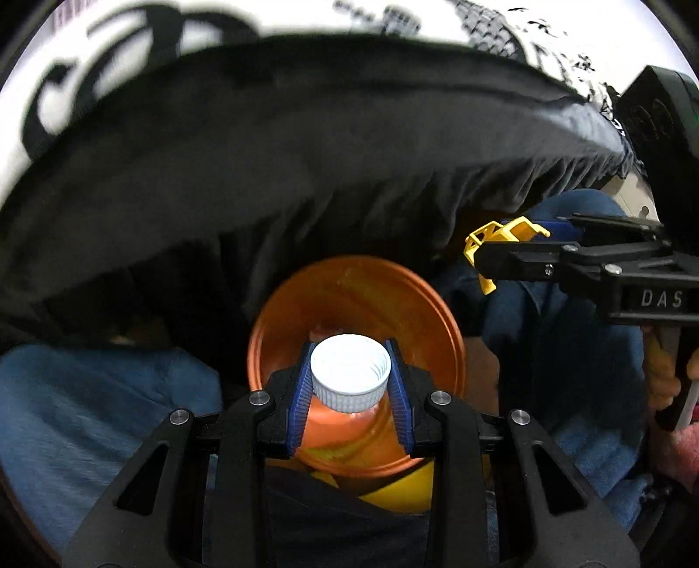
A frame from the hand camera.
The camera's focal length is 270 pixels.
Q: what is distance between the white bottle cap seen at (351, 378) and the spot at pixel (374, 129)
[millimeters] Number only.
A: 162
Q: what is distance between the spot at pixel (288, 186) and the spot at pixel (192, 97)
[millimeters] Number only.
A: 112
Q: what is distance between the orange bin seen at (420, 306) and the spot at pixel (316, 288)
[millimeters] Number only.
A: 129
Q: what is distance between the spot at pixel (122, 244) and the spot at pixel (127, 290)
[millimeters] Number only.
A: 82
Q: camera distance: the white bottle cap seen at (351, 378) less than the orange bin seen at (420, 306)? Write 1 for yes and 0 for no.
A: 1
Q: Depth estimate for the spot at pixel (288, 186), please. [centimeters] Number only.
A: 18.7
